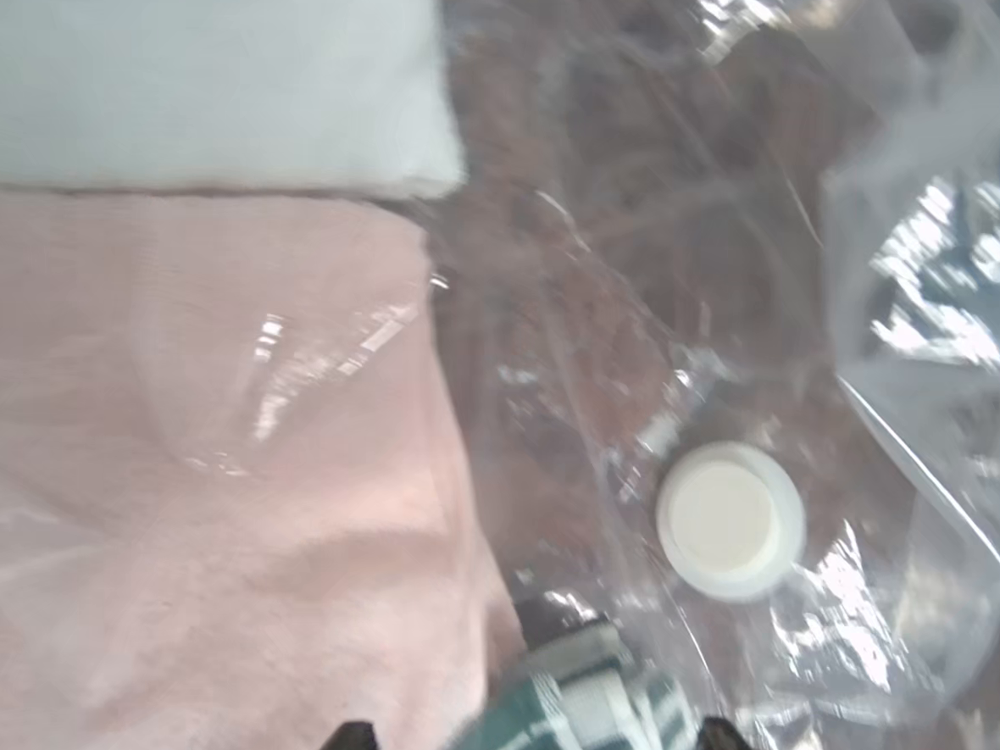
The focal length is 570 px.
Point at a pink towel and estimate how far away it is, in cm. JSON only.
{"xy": [119, 466], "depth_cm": 17.2}
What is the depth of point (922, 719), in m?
0.28
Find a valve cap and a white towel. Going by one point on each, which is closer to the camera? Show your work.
Valve cap: at (731, 530), depth ≈ 24.6 cm
White towel: at (78, 52), depth ≈ 17.1 cm
Depths: 17.1 < 24.6
Closer to the camera: white towel
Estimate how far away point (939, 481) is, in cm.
28.5
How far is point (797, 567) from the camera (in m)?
0.26
